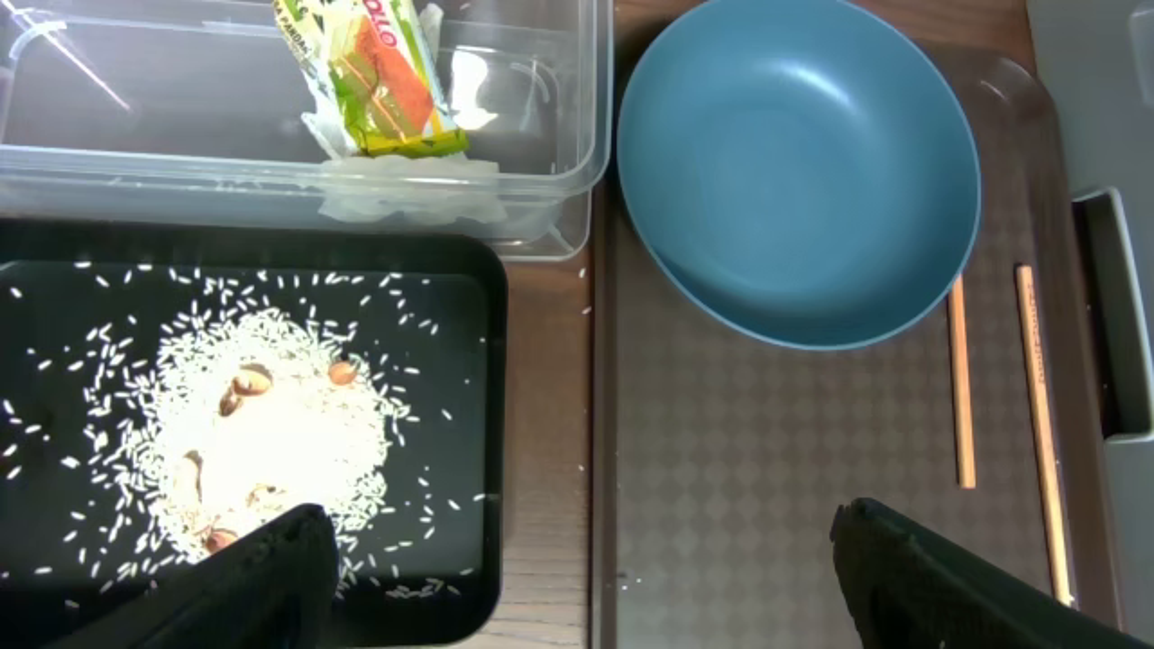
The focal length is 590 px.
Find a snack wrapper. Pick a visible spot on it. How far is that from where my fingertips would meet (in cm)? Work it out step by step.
Where the fingertips would meet: at (576, 532), depth: about 9.5 cm
Snack wrapper: at (357, 45), depth: about 25.3 cm
Forward = object depth - fingertip depth = 25.3 - 9.5 = 15.8 cm
Right of the fingertips: about -9.6 cm
Down from the fingertips: about -15.5 cm
Total distance = sqrt(forward^2 + right^2 + down^2) = sqrt(15.8^2 + (-9.6)^2 + (-15.5)^2) = 24.1 cm
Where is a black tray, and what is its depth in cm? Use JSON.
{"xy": [65, 305], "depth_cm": 29.2}
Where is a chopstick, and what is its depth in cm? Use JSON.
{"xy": [1028, 305], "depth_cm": 35.4}
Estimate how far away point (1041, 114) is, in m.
0.38
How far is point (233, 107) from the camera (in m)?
0.32
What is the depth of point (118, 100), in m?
0.31
